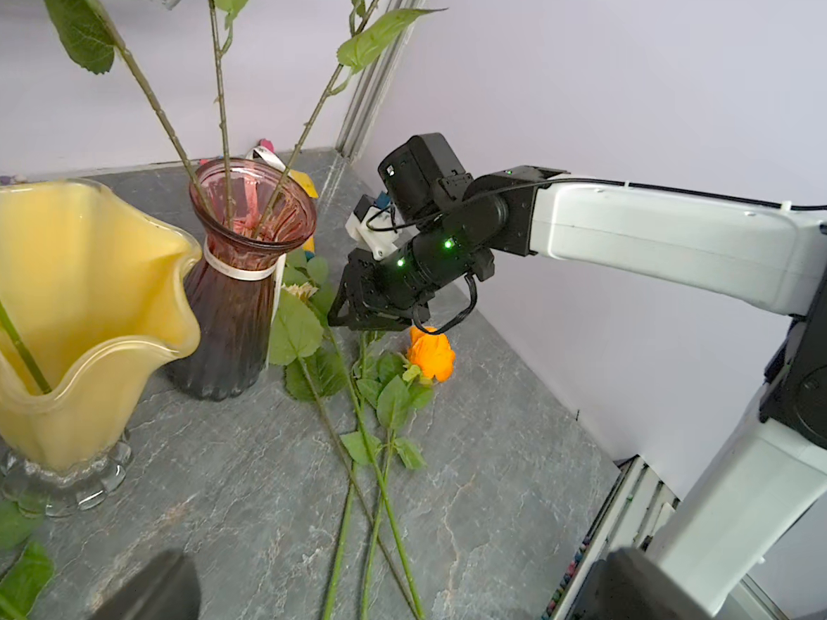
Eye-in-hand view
How far should the end effector advance along its axis to be level with the yellow vase @ x=86, y=265? I need it in cm. Answer: 22.6 centimeters
The gripper must shift which way to line up with the yellow vase @ x=86, y=265, left or right? Answer: left
How far forward along the tool axis does the purple vase @ x=232, y=286 sit relative to the gripper's fingertips? I need it in cm. Answer: 29.8 centimeters
